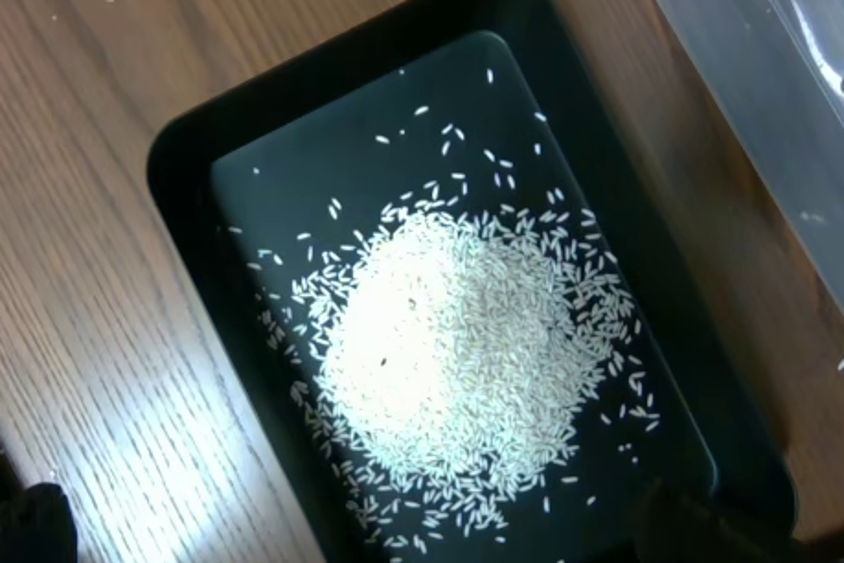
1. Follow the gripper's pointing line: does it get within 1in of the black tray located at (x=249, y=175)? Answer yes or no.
no
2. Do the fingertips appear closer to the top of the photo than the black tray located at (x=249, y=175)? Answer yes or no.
no
